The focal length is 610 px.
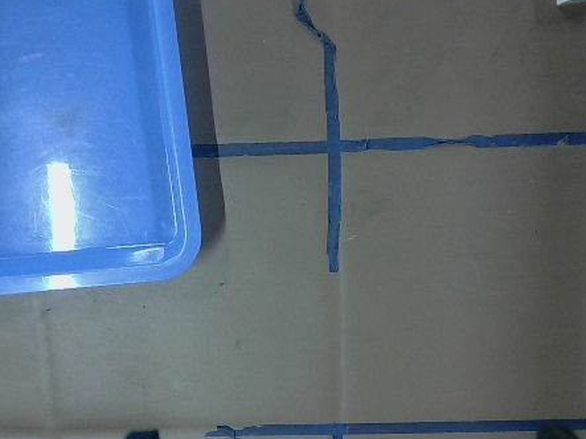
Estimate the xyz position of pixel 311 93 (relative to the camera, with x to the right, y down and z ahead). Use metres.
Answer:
(0.014, -0.097, 0.470)

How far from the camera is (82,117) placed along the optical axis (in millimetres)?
484

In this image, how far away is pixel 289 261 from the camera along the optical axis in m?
0.494

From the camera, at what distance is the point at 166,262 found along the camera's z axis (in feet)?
1.534

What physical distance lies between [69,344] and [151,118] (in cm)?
20.4

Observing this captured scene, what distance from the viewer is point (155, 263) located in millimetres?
471

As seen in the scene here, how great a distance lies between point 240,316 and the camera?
50.5 centimetres

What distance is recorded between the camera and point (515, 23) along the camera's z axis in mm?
455

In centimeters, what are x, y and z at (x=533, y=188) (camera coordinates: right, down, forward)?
(18.9, -2.4, 47.6)

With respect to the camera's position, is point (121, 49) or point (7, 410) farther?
point (7, 410)

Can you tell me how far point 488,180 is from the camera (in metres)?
0.476

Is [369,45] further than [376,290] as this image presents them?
No

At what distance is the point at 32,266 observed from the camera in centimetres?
49.7

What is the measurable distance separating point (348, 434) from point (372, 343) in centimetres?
8.5

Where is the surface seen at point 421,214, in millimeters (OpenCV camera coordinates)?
(102, -4, 483)

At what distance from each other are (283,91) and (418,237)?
0.513ft

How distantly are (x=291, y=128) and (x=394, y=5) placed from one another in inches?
4.72

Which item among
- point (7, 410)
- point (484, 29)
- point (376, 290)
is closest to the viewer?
point (484, 29)

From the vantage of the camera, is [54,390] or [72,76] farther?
[54,390]

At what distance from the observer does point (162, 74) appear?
17.60 inches

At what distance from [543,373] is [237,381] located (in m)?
0.254

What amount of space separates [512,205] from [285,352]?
0.718 feet

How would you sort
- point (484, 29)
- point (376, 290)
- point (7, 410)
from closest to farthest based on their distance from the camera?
point (484, 29), point (376, 290), point (7, 410)
